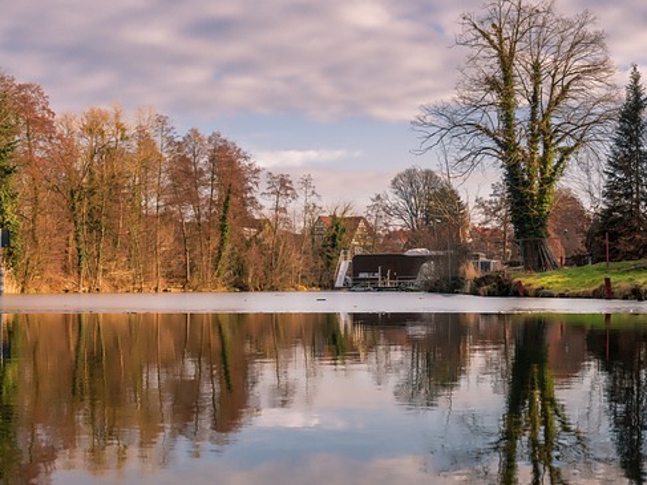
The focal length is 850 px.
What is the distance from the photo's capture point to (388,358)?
10588mm

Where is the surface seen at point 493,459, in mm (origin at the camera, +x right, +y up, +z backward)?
(934, -1190, -4666)

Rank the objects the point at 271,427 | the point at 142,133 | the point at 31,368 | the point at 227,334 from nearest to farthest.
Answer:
1. the point at 271,427
2. the point at 31,368
3. the point at 227,334
4. the point at 142,133

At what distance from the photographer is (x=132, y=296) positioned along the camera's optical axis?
48.5 meters

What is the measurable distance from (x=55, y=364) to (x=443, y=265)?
42.0 metres

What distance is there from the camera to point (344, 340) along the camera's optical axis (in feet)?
44.9

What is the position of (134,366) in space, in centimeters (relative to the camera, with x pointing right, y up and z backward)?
(-214, -140, -972)

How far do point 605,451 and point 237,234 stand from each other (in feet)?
239

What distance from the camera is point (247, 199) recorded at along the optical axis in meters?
76.6

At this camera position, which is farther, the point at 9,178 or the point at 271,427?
the point at 9,178

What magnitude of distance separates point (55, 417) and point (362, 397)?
2464 mm

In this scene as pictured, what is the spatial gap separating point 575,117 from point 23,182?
127 ft

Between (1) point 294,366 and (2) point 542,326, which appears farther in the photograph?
(2) point 542,326

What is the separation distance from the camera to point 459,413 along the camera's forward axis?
6216mm

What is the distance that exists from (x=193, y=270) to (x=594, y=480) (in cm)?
7197

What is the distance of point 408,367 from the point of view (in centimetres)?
947

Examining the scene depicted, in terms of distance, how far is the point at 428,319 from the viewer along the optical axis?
1982 centimetres

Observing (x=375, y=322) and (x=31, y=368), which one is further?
(x=375, y=322)

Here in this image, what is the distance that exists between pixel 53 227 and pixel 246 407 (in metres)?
58.1

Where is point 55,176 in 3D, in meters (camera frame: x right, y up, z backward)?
(-20.04, 4.96, -64.09)

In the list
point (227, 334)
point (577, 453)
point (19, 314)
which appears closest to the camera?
point (577, 453)

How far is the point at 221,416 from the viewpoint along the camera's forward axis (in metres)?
6.18

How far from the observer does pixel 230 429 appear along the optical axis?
222 inches
